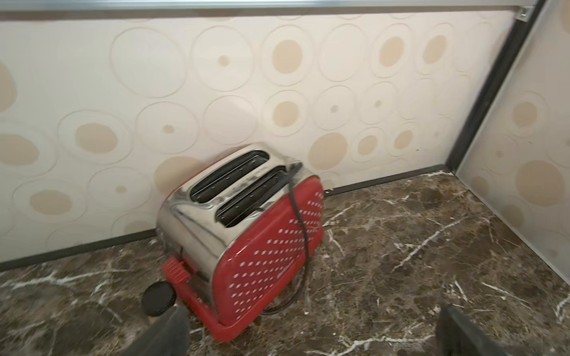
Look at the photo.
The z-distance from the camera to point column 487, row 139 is 0.693 m.
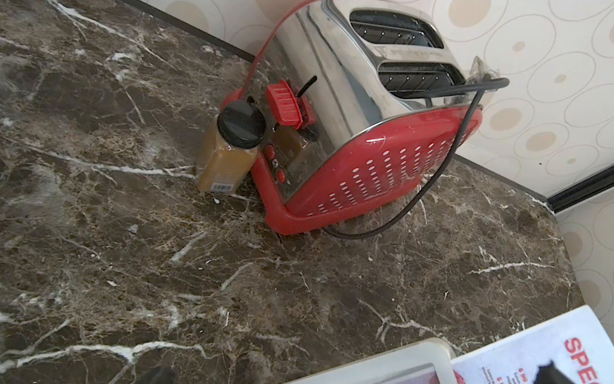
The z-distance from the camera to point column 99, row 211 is 0.355 m.
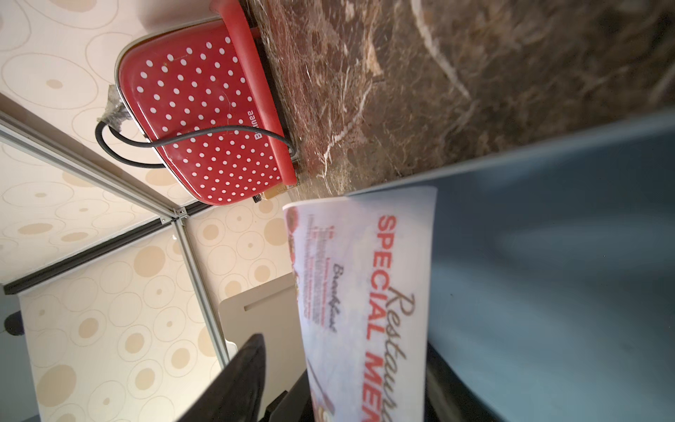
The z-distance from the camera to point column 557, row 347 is 0.089 m.
